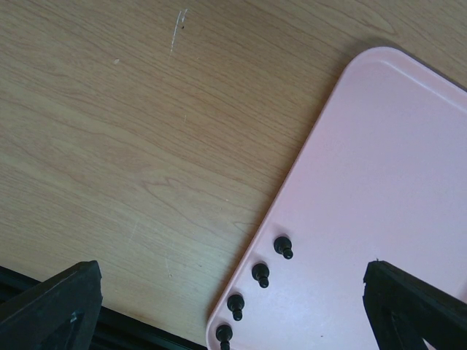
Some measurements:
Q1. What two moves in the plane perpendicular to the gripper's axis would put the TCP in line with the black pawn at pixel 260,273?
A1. 0.9 in right, 4.3 in down

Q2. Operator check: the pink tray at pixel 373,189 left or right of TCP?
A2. right

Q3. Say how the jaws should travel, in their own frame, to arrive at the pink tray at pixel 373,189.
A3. 4.9 in right, 1.8 in down, 6.0 in forward

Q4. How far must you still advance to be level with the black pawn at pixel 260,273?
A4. 4.7 in

